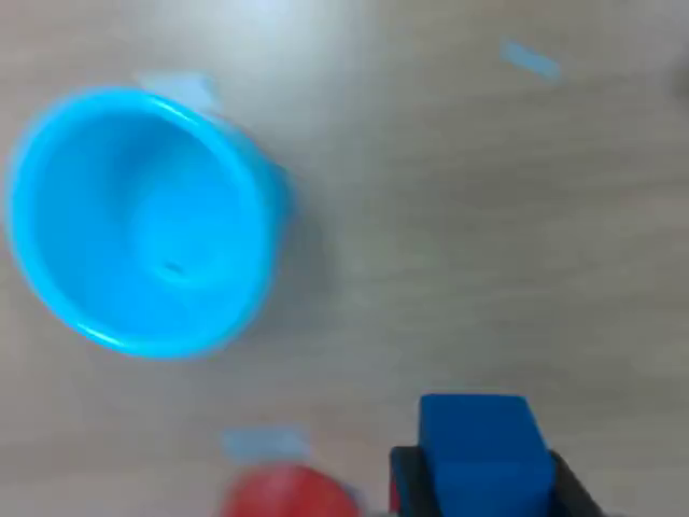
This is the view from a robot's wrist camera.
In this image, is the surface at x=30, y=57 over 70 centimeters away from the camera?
No.

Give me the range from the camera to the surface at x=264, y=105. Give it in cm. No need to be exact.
31 centimeters.

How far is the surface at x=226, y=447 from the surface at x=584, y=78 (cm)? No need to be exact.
25 centimeters.

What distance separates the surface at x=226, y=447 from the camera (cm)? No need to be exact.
35 centimeters.

